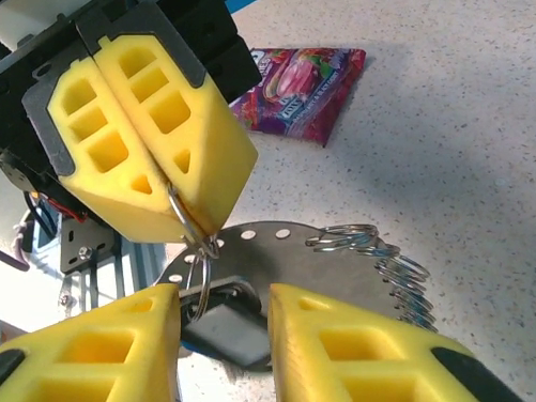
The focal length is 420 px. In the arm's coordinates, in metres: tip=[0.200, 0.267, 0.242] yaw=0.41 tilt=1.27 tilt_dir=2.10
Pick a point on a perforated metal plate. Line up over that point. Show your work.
Perforated metal plate: at (278, 246)
Going straight down, the gripper lands: below the image
Gap right in the image ≈ 0.011 m
Gap up in the image ≈ 0.019 m
Image right, in the arm's axes = (cos(yaw), sin(yaw)) = (cos(0.41), sin(0.41)) = (0.917, 0.399)
Image up, in the arm's axes = (-sin(yaw), cos(yaw)) = (-0.399, 0.917)
Move = gap right × image right + gap up × image up = 0.011 × (0.917, 0.399) + 0.019 × (-0.399, 0.917) = (0.003, 0.022) m
New position = tip + move = (0.200, 0.267) + (0.003, 0.022) = (0.203, 0.289) m
Length of the move = √(0.003² + 0.022²) = 0.022 m
Already lined up (within 0.02 m)? 0.022 ≥ 0.02, so no
